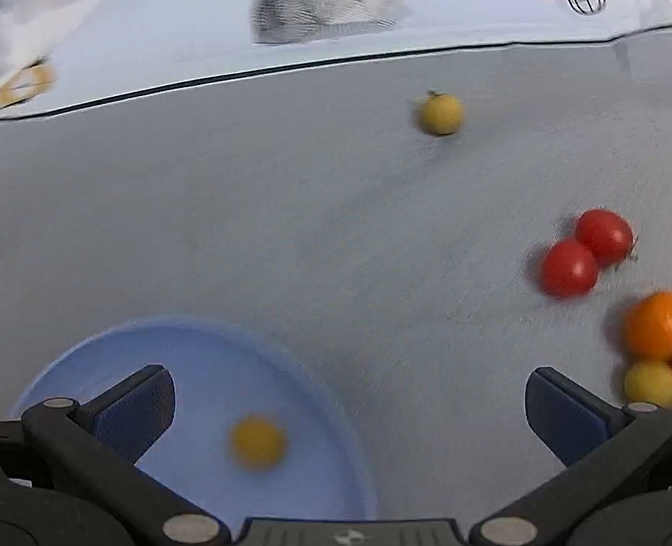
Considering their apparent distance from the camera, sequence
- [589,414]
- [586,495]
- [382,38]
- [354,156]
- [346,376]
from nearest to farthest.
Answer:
1. [586,495]
2. [589,414]
3. [346,376]
4. [354,156]
5. [382,38]

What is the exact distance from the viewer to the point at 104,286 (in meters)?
0.302

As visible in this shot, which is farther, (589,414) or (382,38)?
(382,38)

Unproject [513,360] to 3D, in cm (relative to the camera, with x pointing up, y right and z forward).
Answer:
(-4.5, 8.9, 25.9)

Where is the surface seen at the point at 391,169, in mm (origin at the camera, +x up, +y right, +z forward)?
(62, 33, 317)

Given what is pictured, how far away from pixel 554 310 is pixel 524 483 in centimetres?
9.2

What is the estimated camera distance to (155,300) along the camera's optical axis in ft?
0.968

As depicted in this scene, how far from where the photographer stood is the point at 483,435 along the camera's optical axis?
0.245 metres

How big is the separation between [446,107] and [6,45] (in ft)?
1.348

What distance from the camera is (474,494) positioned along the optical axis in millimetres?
233

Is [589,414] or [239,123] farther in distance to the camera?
[239,123]

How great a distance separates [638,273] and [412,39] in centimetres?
22.9

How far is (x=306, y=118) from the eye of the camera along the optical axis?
13.51 inches

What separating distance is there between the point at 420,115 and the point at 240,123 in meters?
0.120

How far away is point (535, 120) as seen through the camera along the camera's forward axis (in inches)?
12.67

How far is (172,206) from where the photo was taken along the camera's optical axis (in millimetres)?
323

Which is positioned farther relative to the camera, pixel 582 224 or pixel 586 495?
pixel 582 224

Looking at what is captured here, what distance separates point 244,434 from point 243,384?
0.026m

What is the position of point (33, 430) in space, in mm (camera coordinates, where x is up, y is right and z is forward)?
(-28, -52, 80)

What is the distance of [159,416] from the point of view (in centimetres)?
13.3

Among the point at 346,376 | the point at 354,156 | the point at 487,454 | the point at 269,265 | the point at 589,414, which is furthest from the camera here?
the point at 354,156

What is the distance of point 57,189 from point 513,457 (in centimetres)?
32.8

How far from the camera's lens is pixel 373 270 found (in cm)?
29.0
